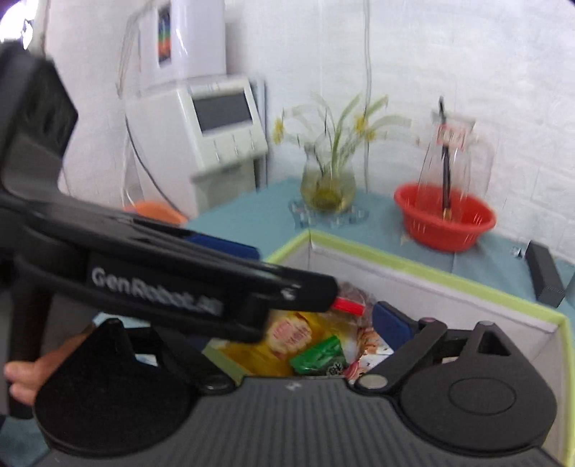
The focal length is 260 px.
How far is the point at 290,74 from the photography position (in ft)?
1.882

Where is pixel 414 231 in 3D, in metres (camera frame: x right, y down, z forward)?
(0.185, -0.011, 0.391)

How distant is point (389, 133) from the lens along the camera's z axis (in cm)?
50.5

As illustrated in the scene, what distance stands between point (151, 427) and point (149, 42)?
2.800ft

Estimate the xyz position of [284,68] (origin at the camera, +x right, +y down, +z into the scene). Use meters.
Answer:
(-0.032, -0.427, 0.576)

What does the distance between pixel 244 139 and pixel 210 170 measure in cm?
13.0

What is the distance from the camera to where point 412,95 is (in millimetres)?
436

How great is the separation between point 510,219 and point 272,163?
0.622m

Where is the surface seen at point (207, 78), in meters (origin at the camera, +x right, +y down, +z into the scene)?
(-0.225, -0.405, 0.562)

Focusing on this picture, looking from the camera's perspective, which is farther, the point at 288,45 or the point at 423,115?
the point at 288,45

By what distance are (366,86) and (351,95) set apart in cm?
4.2

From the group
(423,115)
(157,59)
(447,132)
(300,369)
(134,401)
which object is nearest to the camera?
(134,401)

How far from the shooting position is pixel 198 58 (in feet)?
1.691

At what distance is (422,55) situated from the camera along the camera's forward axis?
0.381 meters

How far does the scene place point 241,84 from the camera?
616 mm

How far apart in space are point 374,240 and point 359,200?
0.156 m

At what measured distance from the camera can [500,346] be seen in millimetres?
66

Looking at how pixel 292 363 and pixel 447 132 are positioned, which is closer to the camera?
pixel 292 363

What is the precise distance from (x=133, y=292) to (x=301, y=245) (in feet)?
0.707

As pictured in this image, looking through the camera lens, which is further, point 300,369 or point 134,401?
point 300,369

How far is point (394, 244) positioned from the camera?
41.9cm

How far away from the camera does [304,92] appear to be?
57.6 cm

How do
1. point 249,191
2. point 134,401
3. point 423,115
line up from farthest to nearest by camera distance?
point 249,191 > point 423,115 > point 134,401
